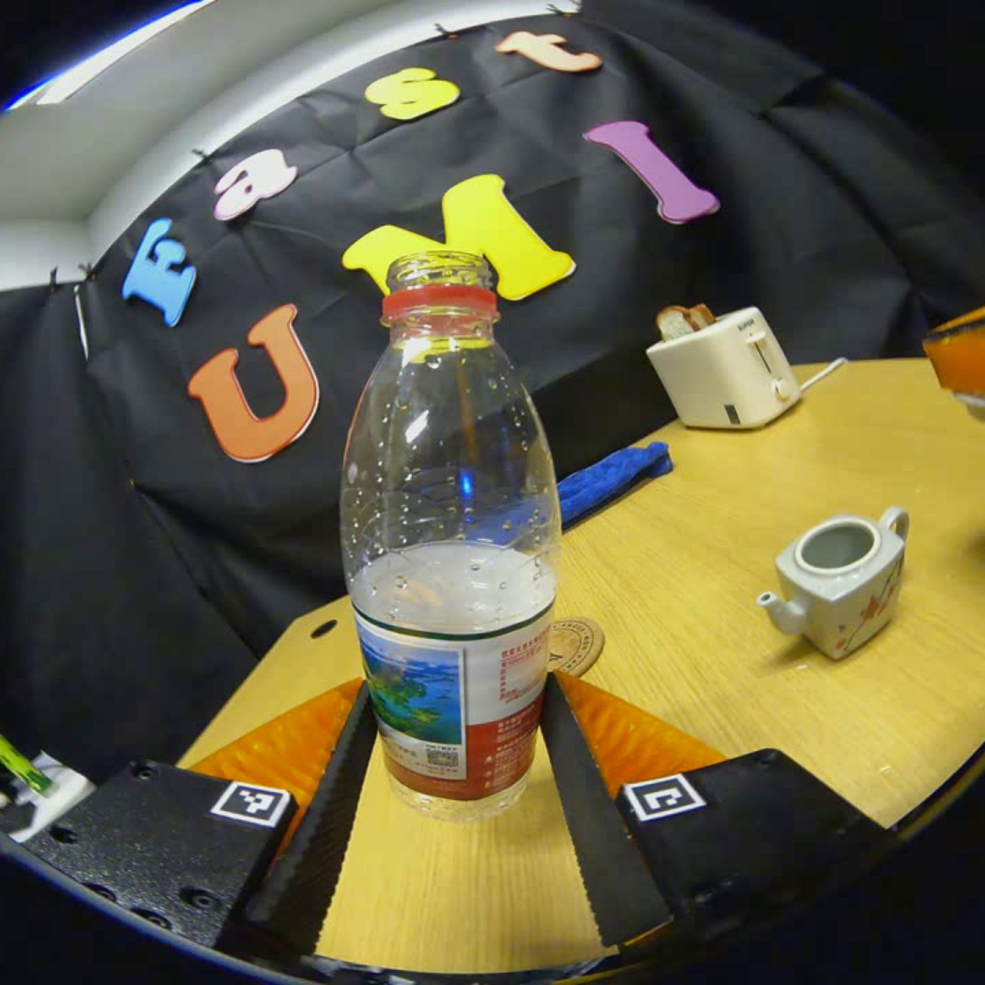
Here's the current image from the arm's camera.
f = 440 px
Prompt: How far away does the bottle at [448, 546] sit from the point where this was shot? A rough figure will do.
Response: 11 cm

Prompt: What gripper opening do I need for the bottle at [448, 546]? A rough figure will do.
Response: 6 cm

